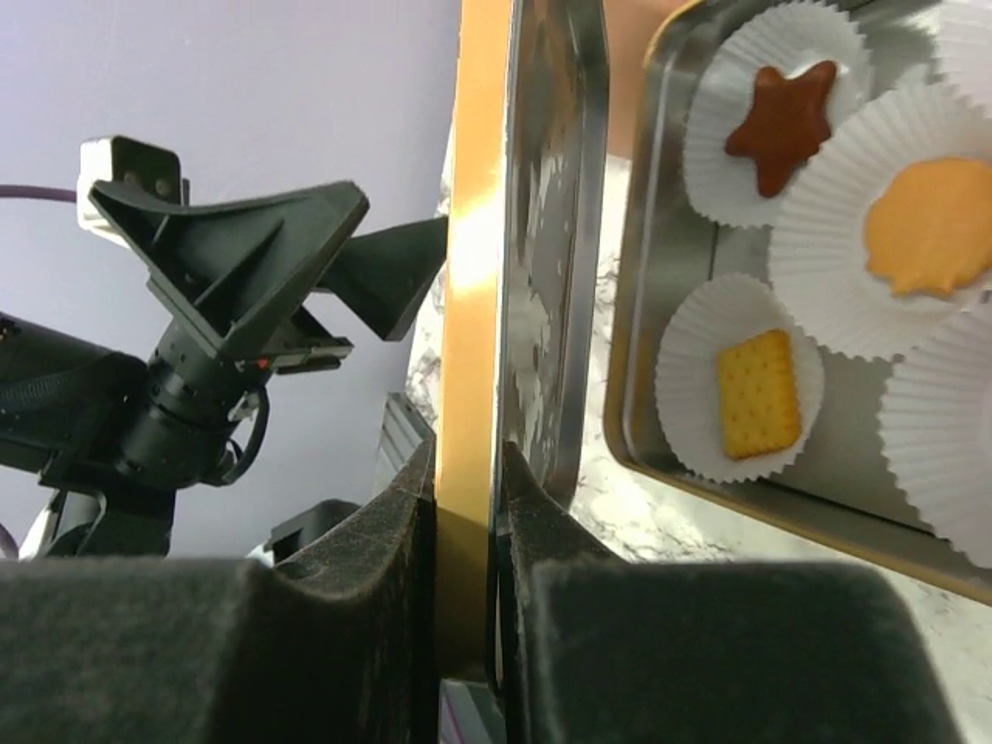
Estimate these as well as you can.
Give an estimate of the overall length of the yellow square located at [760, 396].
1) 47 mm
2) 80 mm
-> 1
